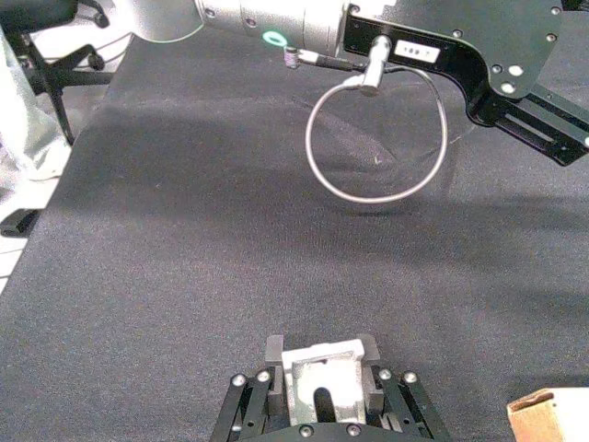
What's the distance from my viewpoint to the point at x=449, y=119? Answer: 30.2 cm
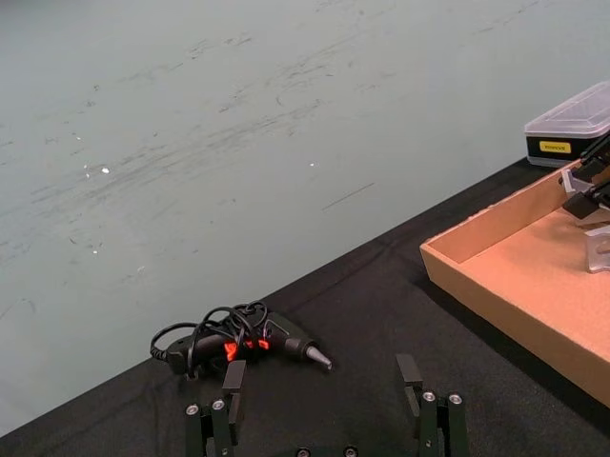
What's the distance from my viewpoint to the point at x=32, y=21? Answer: 51.1 cm
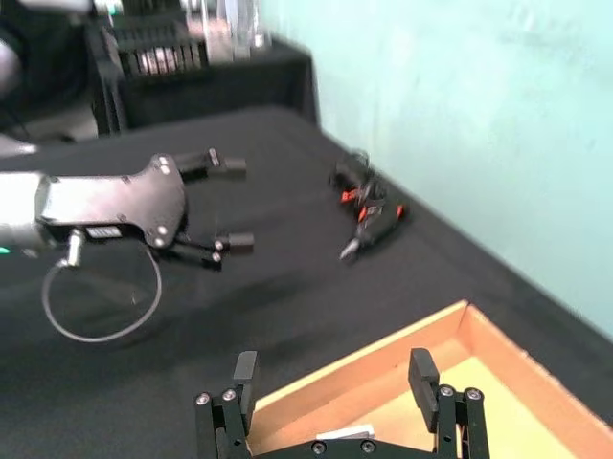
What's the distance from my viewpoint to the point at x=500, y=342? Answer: 28.9 cm
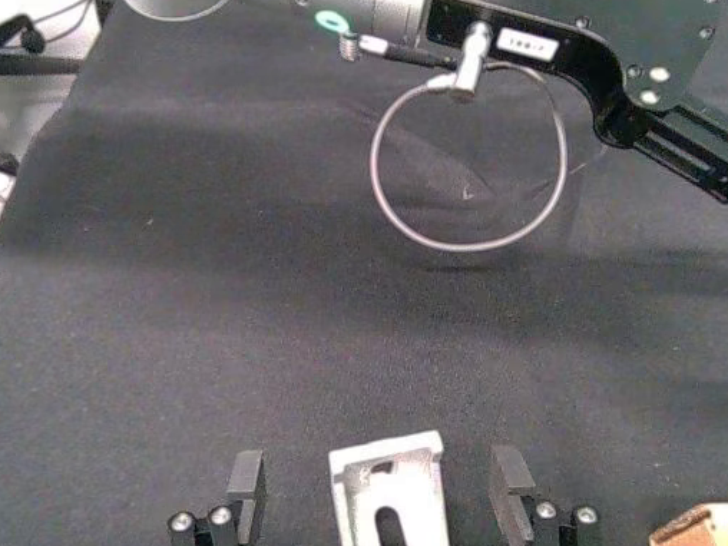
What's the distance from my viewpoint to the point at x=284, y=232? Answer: 28.2 cm
